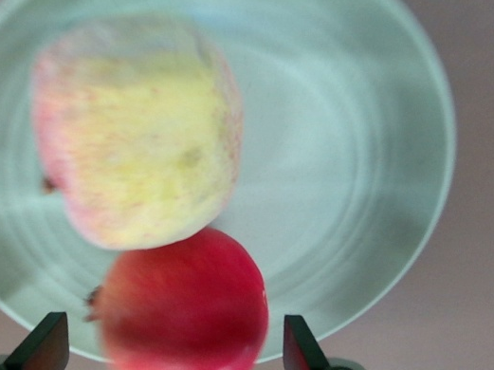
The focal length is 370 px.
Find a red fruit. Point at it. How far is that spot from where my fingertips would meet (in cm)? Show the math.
Where the fingertips would meet: pixel (179, 323), depth ≈ 16.4 cm
Red fruit: pixel (180, 308), depth ≈ 13.7 cm
Ahead = object depth - fingertip depth = 13.7 - 16.4 = -2.7 cm
Right of the fingertips ≈ 0.2 cm
Down from the fingertips ≈ -1.5 cm
Straight-line distance = √(ahead² + right² + down²) = √((-2.7)² + 0.2² + (-1.5)²) = 3.1 cm
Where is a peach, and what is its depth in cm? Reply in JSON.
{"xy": [138, 111], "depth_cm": 9.7}
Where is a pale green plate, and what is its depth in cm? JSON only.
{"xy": [335, 209], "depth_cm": 19.8}
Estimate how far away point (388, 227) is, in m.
0.193
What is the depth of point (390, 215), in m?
0.191
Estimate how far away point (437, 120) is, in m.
0.160
